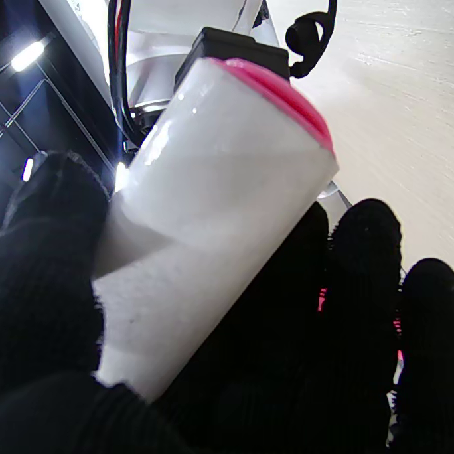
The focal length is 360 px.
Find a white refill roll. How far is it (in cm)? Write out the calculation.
Location: (233, 166)
Edge pixels: (127, 182), (254, 276)
Size in the image = √((254 - 127)² + (276 - 182)²) = 158 px
Real size ≈ 4.0 cm
Distance = focal length × real size / size in the image = 360 × 4.0 / 158 = 9.1 cm
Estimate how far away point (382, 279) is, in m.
0.098
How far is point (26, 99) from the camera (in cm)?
442.7
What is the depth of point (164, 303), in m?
0.092
